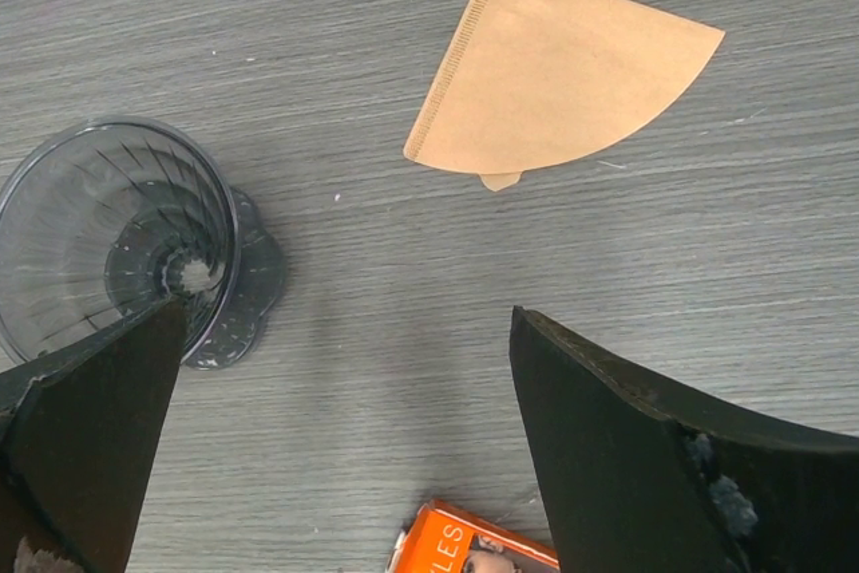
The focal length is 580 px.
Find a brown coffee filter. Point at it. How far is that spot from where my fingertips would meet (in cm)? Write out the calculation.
Where the fingertips would meet: pixel (343, 319), depth: about 14.9 cm
Brown coffee filter: pixel (570, 63), depth: about 27.8 cm
Ahead = object depth - fingertip depth = 27.8 - 14.9 = 12.9 cm
Right of the fingertips: about 10.7 cm
Down from the fingertips: about -10.9 cm
Total distance = sqrt(ahead^2 + right^2 + down^2) = sqrt(12.9^2 + 10.7^2 + (-10.9)^2) = 20.0 cm
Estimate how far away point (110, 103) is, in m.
0.32
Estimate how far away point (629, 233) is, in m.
0.26
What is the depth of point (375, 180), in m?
0.29
